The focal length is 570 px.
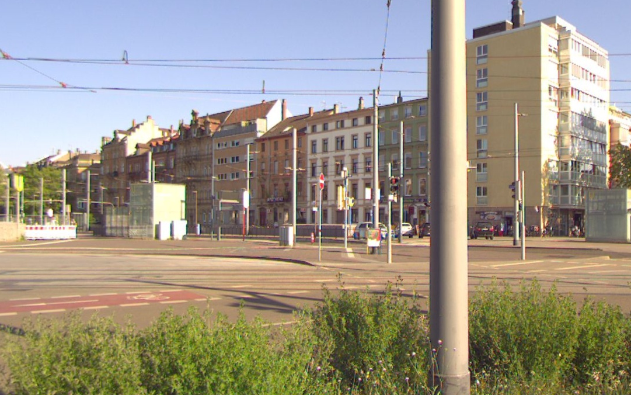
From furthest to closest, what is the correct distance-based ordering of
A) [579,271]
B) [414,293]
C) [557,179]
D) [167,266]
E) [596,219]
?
1. [557,179]
2. [596,219]
3. [167,266]
4. [579,271]
5. [414,293]

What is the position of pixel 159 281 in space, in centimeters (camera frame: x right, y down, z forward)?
(-376, 196, 1441)

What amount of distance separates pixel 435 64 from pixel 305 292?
28.0ft

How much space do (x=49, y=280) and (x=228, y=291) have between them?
5.42 m

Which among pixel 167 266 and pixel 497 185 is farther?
pixel 497 185

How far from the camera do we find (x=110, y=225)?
5707cm

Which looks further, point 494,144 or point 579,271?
point 494,144

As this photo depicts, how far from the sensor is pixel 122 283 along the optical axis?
13.9 metres

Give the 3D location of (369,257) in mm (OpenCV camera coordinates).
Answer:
(2140, 2274, 22547)

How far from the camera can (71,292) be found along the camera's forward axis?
12.2m

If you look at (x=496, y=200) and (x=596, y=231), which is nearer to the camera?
(x=596, y=231)

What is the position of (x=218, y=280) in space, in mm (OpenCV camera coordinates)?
(-2338, 1957, 14331)

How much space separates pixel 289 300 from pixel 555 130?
6126 cm

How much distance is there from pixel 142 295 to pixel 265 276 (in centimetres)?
429

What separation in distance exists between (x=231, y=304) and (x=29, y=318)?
3.05m

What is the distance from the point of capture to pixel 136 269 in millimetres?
17449

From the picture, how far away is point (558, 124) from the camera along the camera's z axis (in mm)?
64180

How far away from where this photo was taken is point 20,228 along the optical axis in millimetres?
43338

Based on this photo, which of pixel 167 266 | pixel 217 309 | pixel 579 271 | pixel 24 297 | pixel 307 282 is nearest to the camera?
pixel 217 309

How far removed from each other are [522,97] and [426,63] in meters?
63.7

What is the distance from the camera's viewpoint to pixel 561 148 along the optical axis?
64.0 m

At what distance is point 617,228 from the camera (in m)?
44.3

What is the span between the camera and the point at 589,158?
67539mm
